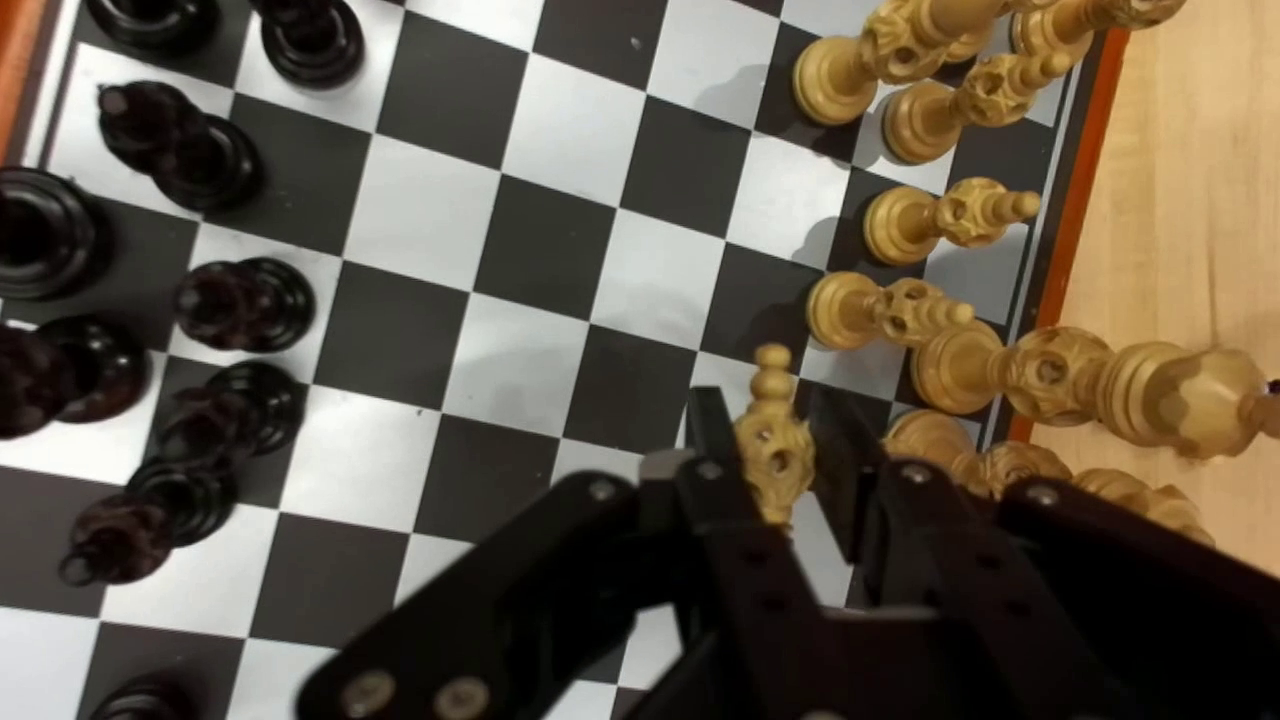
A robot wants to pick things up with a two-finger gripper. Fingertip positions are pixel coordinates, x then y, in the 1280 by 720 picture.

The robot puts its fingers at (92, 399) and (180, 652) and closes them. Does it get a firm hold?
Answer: Yes

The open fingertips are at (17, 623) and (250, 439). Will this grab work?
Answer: No

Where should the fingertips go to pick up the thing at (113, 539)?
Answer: [[79, 435], [200, 613]]

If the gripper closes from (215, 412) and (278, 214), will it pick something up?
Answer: No

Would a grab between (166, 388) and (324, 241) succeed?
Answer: No

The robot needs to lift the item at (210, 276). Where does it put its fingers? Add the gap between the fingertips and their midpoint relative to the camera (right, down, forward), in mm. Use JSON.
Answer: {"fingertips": [[163, 304], [327, 306]], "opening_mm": 38, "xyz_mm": [-101, -14, 189]}

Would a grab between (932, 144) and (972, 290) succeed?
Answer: Yes

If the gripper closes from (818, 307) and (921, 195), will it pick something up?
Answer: No

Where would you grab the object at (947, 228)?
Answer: [[900, 262], [1008, 166]]

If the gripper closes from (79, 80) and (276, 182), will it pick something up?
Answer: Yes

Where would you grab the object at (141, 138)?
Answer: [[79, 158], [257, 114]]

